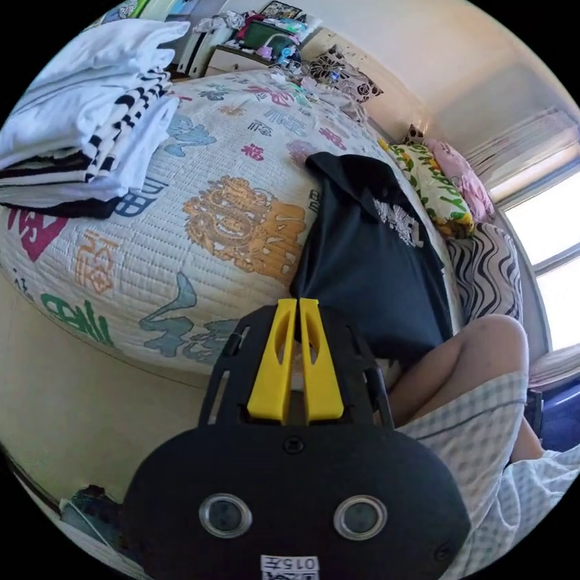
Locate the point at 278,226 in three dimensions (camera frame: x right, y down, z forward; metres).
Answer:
(-0.018, -0.092, 0.268)

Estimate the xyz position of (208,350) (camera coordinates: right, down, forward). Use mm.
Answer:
(-107, 78, 228)

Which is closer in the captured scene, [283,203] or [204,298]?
[204,298]

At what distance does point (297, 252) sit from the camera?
27.0 cm

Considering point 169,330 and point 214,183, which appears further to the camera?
point 214,183

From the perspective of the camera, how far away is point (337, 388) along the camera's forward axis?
6.6 centimetres

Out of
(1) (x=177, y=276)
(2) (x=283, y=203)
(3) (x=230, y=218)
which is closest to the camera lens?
(1) (x=177, y=276)

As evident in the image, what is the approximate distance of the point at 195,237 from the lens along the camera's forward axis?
0.626ft

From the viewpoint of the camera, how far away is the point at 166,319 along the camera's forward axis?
0.180 m

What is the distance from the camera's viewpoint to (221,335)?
0.679ft

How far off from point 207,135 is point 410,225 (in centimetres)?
60.2

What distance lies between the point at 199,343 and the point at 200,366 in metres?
0.070

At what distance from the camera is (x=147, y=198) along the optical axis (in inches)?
7.01

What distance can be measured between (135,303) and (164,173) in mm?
180

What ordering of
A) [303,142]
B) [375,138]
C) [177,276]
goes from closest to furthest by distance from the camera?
[177,276] → [303,142] → [375,138]

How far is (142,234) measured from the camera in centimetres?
16.1

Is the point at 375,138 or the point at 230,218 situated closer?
the point at 230,218

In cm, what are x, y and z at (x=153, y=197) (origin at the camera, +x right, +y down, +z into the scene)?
(-16.7, -11.2, 18.3)

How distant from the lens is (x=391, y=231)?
44.1cm

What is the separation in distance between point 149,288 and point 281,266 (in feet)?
0.508

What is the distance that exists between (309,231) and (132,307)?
0.842 ft

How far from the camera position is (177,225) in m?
0.185

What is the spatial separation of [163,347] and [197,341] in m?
0.056
